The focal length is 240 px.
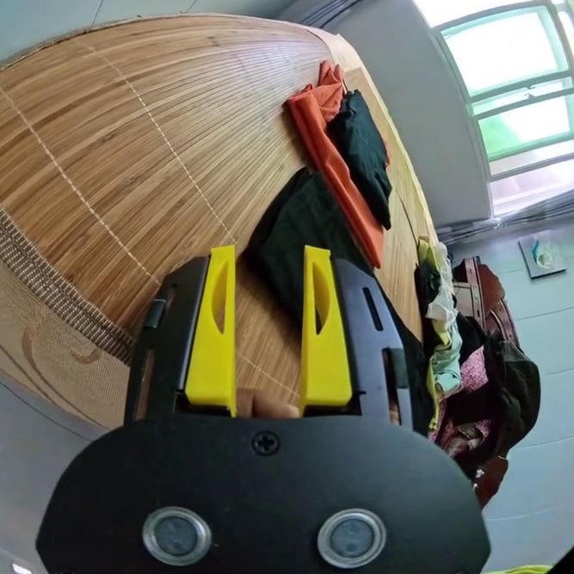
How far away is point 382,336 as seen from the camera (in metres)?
0.083

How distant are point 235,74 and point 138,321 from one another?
23.0cm

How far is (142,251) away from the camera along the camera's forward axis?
119 mm

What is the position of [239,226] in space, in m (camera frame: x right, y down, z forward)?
(-0.037, -0.047, 0.185)

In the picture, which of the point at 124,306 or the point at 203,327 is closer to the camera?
the point at 203,327

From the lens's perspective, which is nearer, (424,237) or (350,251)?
(350,251)

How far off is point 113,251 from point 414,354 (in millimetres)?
646

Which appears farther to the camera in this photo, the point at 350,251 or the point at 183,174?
the point at 350,251

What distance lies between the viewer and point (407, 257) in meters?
0.689

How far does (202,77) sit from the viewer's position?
14.0cm

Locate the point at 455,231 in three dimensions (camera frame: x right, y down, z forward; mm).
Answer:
(1810, -522, 2211)

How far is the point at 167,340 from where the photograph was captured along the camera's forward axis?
7.4 cm

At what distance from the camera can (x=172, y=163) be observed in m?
0.129

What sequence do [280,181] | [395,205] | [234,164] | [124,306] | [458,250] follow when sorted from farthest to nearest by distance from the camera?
1. [458,250]
2. [395,205]
3. [280,181]
4. [234,164]
5. [124,306]

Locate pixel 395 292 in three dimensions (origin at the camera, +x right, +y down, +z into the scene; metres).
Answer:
(0.249, 0.016, 0.532)

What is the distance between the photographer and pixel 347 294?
95 mm

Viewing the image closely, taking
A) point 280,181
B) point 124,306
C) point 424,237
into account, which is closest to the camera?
point 124,306

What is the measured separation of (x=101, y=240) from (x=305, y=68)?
1.380 feet

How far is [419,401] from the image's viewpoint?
65.0 centimetres

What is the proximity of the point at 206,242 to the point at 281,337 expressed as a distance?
0.353ft

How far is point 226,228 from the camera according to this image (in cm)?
17.3

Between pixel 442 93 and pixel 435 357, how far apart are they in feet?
6.581

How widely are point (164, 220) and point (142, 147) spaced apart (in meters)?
0.047
